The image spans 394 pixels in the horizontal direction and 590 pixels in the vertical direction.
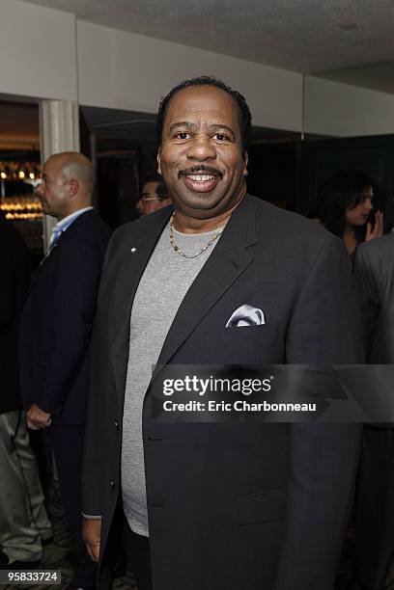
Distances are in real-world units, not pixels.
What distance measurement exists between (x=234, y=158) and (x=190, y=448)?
64 cm

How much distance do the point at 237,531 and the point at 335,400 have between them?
35 cm

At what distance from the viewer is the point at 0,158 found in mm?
11414

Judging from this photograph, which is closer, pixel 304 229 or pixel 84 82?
pixel 304 229

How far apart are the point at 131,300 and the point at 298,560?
2.21 ft

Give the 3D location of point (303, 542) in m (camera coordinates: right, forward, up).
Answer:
(0.21, 1.26, -0.50)

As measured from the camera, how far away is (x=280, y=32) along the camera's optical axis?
14.0ft

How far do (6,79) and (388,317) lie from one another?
255 cm

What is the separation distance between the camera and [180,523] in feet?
4.52

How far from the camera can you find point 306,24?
4.08 metres

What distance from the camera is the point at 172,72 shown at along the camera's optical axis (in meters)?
4.57

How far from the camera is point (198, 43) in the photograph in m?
4.61

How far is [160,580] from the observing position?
139 centimetres

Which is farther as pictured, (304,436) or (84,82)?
(84,82)

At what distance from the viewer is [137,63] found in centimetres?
436

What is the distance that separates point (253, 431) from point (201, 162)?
59cm

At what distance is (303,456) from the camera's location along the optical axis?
1279 millimetres

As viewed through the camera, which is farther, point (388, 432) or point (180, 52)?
point (180, 52)

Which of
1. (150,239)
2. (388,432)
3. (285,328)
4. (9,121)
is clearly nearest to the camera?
(285,328)

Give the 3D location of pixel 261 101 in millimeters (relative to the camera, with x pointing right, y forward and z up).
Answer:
(545, 5336, 1642)

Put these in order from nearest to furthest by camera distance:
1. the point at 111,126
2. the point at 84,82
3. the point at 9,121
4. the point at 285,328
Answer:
the point at 285,328
the point at 84,82
the point at 111,126
the point at 9,121

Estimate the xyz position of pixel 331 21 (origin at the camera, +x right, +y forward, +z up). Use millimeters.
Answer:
(859, 4012, 1745)

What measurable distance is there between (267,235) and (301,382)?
319mm
